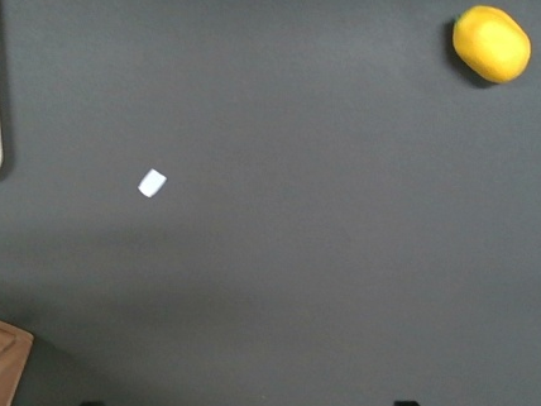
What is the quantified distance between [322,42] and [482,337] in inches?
15.15

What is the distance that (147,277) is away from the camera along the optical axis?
0.554 metres

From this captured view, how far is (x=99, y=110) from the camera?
0.516m

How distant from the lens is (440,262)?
54.9 cm

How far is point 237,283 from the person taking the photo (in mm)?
555

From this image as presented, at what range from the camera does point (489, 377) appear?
580 mm

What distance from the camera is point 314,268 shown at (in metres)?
0.551

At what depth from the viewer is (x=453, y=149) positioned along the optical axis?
0.523 metres

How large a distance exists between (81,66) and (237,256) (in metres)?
0.255

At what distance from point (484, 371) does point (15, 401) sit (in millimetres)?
583

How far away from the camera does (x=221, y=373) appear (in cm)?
57.9

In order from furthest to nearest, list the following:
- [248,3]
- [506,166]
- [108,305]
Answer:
[108,305] → [506,166] → [248,3]

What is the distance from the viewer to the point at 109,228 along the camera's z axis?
1.778 feet

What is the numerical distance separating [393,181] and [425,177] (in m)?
0.034

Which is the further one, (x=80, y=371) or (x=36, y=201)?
(x=80, y=371)

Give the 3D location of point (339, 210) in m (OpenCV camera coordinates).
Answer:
(0.076, 0.009, 0.537)

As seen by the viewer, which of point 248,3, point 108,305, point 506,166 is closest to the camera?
point 248,3

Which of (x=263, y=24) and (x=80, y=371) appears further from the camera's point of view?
(x=80, y=371)

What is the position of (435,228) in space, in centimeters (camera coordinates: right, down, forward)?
(18.4, 2.9, 54.1)

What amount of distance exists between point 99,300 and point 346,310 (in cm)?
28.9

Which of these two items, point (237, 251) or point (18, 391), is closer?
point (237, 251)

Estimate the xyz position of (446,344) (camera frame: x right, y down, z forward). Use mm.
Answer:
(212, 171, 571)

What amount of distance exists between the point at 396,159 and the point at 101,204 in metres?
0.323
